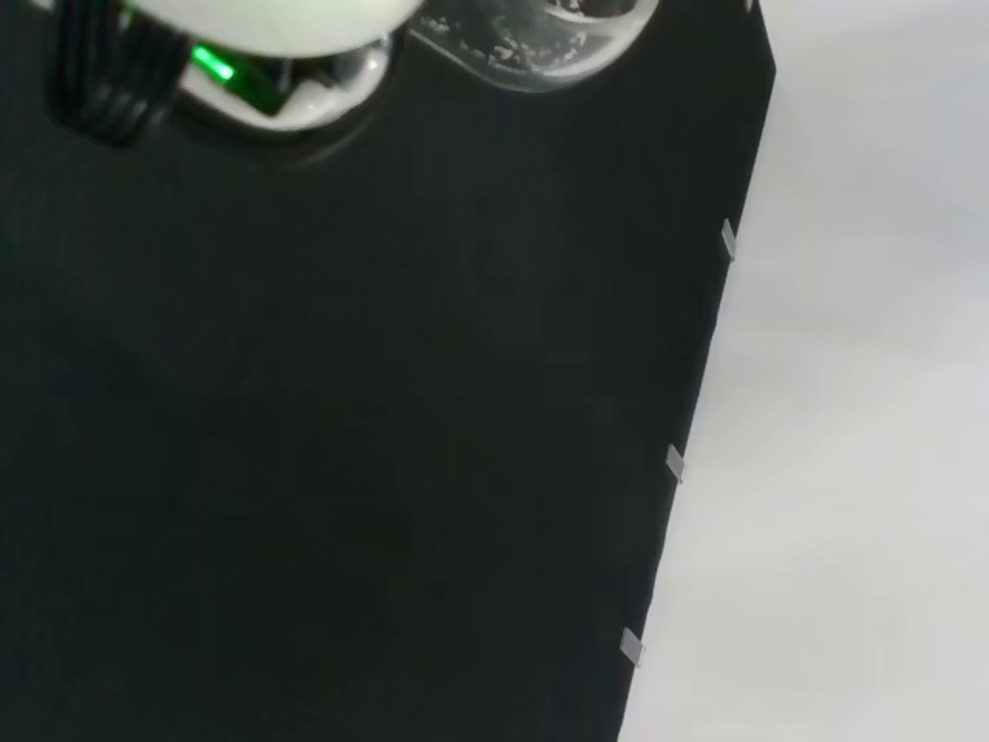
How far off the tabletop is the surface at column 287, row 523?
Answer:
0.0 inches.
